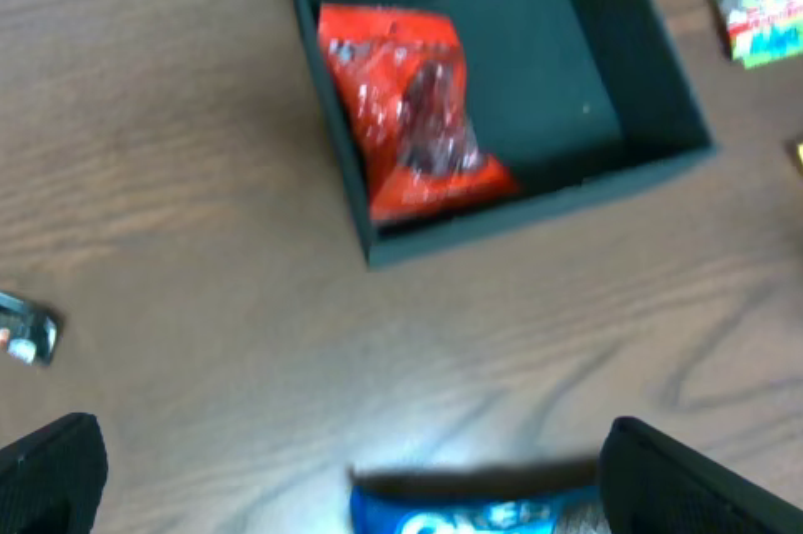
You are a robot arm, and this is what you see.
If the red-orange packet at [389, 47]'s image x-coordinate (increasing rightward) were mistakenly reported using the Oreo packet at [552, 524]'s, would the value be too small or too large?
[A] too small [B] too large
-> B
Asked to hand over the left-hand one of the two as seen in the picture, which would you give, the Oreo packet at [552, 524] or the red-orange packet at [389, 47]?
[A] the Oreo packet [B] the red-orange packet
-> B
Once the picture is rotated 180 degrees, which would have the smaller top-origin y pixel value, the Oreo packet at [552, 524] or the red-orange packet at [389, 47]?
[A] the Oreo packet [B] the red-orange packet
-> A
